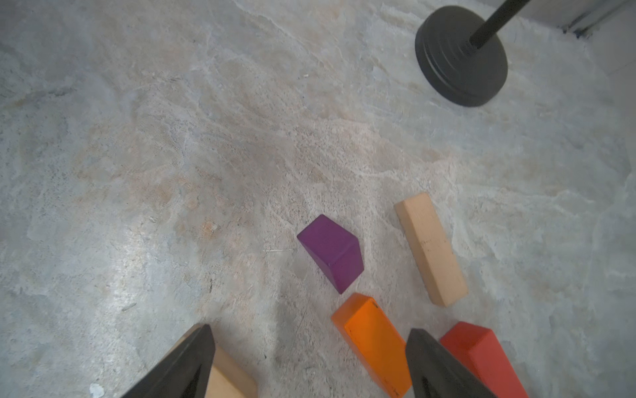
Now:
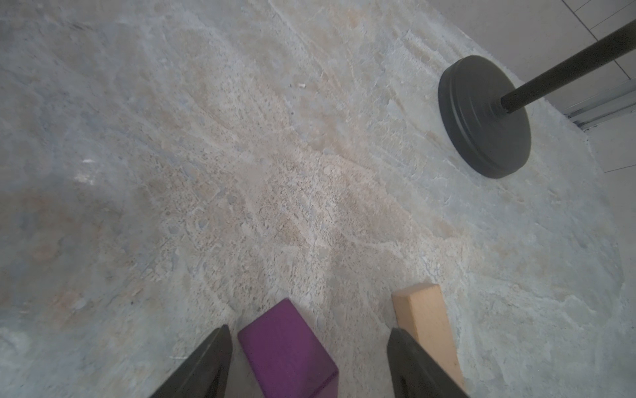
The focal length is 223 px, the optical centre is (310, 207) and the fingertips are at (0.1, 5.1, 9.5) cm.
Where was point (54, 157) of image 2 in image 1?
[183, 155]
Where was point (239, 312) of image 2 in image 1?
[295, 224]
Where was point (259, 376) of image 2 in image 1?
[312, 254]
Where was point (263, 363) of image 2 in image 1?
[314, 243]
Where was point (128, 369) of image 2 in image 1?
[244, 257]
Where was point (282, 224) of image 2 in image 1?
[310, 171]
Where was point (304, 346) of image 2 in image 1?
[336, 232]
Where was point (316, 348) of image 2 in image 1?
[343, 232]
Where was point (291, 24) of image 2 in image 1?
[290, 33]
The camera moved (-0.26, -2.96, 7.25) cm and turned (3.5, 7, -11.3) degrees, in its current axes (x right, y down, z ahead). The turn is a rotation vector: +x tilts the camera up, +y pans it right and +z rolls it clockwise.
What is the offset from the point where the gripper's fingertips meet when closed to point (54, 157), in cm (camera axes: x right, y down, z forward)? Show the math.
Match in image 1: (183, 155)
Lens distortion: small
Corrected for the turn = (183, 155) rotated by (-3.5, -7, 11.3) degrees = (159, 138)
Parallax in x = 159 - 54 = 105 px
Pixels from centre = 159 - 310 = -151 px
Depth = (focal length · move right - pixels from centre · move ahead) / parallax = (223 · (-0.26) - (-151) · 7.25) / 105 = (-57.98 - (-1094.75)) / 105 = 1036.77 / 105 = 9.9 cm
Right of the camera = (x - centre x) · depth / focal length = (54 - 310) · 9.9 / 223 = -11.4 cm
Down from the camera = (y - centre y) · depth / focal length = (157 - 207) · 9.9 / 223 = -2.2 cm
Offset = (right, down, depth) - fingertips = (-11.4, -2.2, 9.9) - (0.1, 5.1, 9.5) = (-11.5, -7.3, 0.4) cm
Between the fingers? no
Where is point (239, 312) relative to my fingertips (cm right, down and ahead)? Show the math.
Match in image 1: (295, 224)
Lens distortion: small
Corrected for the turn = (295, 224) rotated by (-3.5, -7, 11.3) degrees = (263, 232)
Parallax in y = 232 - 312 = -80 px
Pixels from centre = 232 - 207 = 25 px
Depth = (focal length · move down - pixels from centre · move ahead) / parallax = (223 · (-2.96) - 25 · 7.25) / (-80) = (-660.08 - 181.25) / (-80) = -841.33 / (-80) = 10.5 cm
Right of the camera ≈ -3.3 cm
Down from the camera ≈ 4.6 cm
Offset = (right, down, depth) - fingertips = (-3.3, 4.6, 10.5) - (0.1, 5.1, 9.5) = (-3.4, -0.5, 1.0) cm
Between the fingers? maybe
